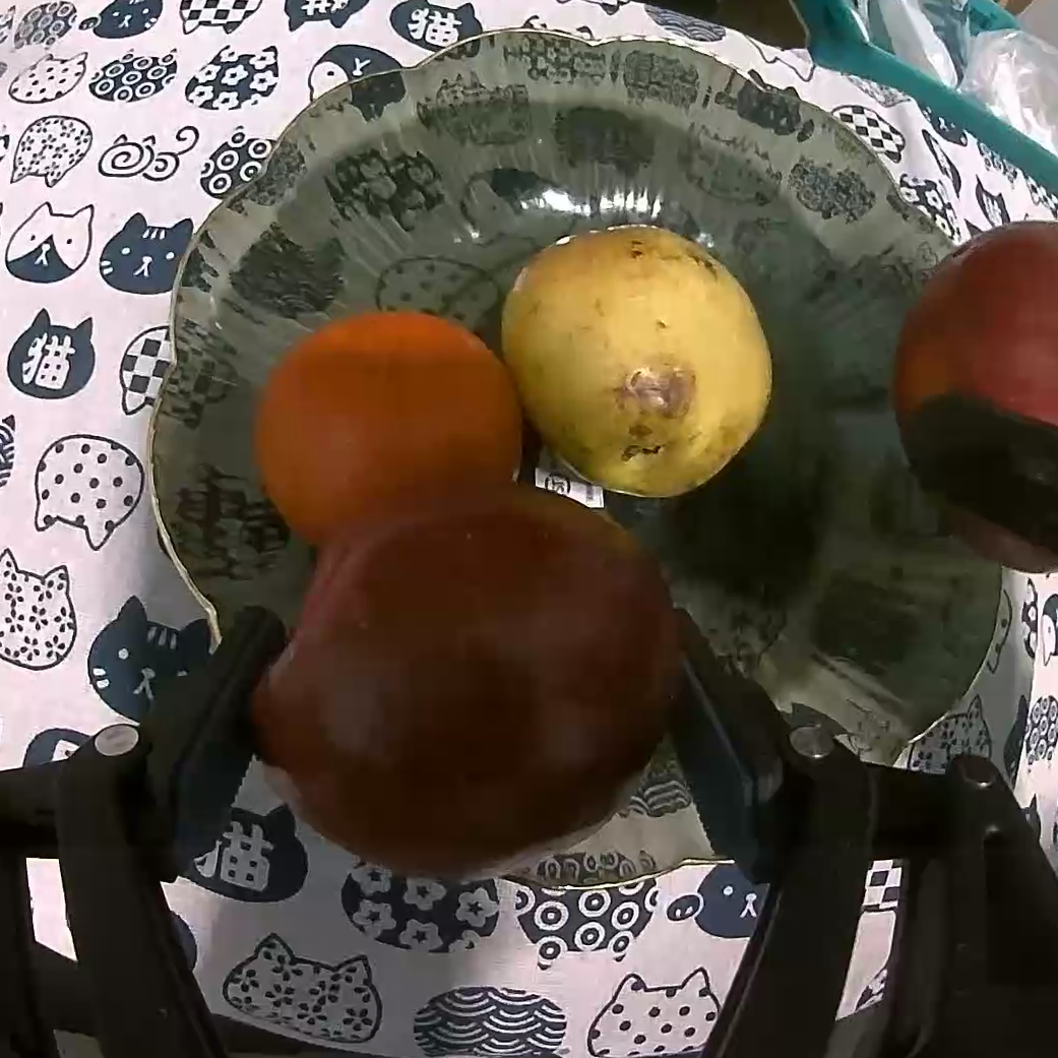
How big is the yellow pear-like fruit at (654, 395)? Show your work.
Real size ≈ 6.4 cm
Endpoints: (588, 232), (693, 489)
Size in the image = √((693 - 588)² + (489 - 232)²) = 278 px
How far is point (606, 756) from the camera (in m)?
0.076
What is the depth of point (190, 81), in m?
0.211
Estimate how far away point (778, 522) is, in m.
0.179
